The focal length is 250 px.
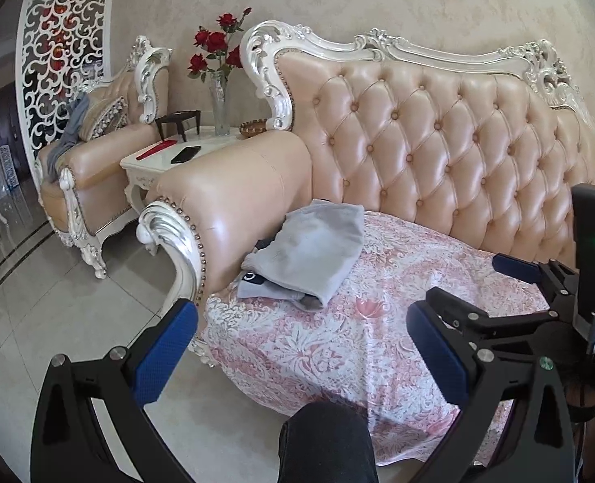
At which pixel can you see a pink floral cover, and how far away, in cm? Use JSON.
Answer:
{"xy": [340, 343], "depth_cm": 38.8}

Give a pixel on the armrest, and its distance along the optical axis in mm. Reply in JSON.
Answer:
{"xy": [238, 204], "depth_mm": 540}

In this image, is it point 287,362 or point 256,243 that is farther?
point 256,243

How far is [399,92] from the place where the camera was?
24.83 inches

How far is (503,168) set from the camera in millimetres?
554

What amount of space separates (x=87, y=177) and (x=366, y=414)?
55.64 inches

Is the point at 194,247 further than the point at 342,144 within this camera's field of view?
No

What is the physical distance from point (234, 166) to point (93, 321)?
40.84 inches

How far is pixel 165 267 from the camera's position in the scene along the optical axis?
1.195 metres

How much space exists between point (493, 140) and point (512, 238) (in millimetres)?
323

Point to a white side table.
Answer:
[169, 159]

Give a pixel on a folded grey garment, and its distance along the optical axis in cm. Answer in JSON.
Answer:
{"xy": [307, 253], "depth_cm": 56.3}

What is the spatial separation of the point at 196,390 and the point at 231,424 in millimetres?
173

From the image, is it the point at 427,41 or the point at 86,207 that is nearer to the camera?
the point at 427,41

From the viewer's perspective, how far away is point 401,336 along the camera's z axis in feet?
1.290

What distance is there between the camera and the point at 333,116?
2.378 ft

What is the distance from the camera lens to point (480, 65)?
0.563 metres

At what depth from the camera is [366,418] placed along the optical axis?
299 millimetres

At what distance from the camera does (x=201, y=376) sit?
75.2cm

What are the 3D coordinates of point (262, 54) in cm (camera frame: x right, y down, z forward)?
(-11.3, -58.6, 62.9)

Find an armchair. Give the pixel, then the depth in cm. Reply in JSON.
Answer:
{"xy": [91, 159], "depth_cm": 88.9}

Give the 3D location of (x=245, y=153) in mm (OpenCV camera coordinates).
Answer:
(-131, -219, 597)
